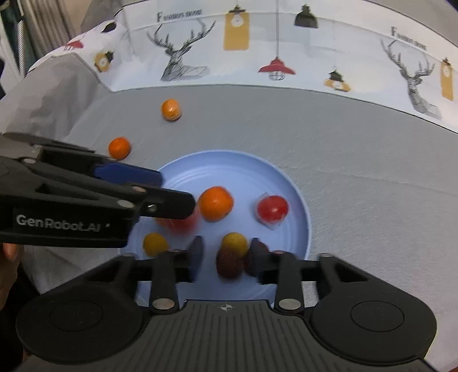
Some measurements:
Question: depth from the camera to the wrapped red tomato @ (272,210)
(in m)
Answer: Roughly 0.210 m from the viewpoint.

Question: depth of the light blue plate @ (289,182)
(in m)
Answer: Roughly 0.225 m from the viewpoint.

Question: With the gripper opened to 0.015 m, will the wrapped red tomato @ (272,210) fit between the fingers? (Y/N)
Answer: N

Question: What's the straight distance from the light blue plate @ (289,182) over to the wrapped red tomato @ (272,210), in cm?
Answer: Around 3.8 cm, point to point.

